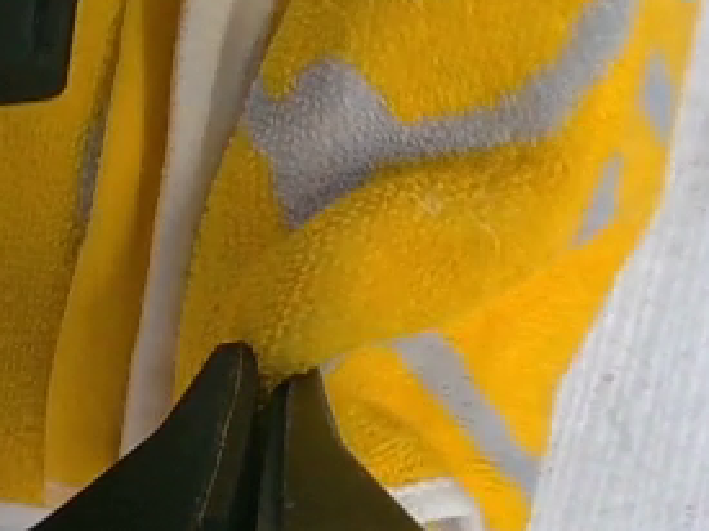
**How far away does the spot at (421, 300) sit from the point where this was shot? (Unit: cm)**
Roughly 14 cm from the viewpoint.

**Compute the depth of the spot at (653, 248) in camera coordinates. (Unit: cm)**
Looks like 23 cm.

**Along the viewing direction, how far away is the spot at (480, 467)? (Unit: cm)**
Roughly 17 cm from the viewpoint.

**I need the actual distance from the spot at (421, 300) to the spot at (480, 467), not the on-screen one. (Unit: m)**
Close to 0.05 m.

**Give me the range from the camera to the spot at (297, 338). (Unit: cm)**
Approximately 13 cm.

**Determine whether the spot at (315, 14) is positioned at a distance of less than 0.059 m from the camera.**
No.

